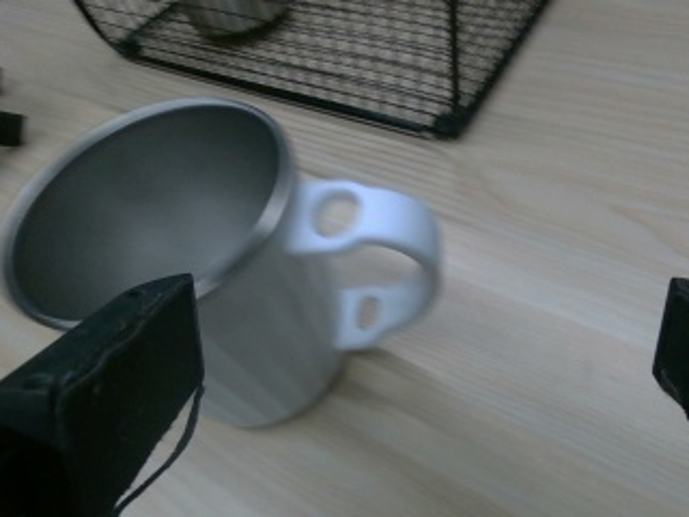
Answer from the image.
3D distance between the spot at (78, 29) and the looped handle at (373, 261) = 418mm.
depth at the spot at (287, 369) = 167mm.
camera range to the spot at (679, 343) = 75mm.
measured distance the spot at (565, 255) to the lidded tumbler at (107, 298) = Can't see any lidded tumbler.
